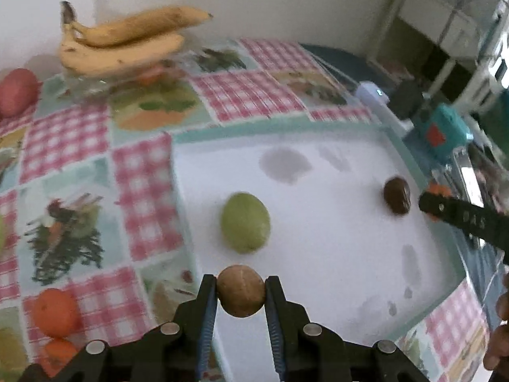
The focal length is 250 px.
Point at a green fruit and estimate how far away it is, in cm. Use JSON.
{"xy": [245, 225], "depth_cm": 18.1}
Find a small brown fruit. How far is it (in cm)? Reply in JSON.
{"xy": [241, 287], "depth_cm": 11.0}
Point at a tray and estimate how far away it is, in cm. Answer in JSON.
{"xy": [366, 270], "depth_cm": 21.7}
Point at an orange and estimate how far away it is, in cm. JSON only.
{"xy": [55, 310], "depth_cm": 13.5}
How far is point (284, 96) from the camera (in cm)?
31.3
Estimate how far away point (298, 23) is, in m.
0.407
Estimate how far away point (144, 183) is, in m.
0.228
